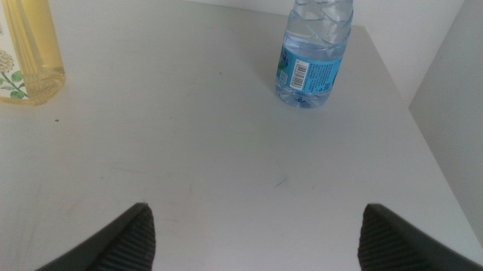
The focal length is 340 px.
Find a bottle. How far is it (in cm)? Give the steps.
Position in the image: (318, 32)
Edges: (283, 45), (342, 57)
Span in pixels = √((342 - 283)² + (57 - 45)²) = 60 px
Actual span ≈ 6.2 cm
Depth = focal length × actual span / span in pixels = 340 × 6.2 / 60 = 35.1 cm
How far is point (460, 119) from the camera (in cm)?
51.2
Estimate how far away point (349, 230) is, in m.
0.274
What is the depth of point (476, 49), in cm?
49.3
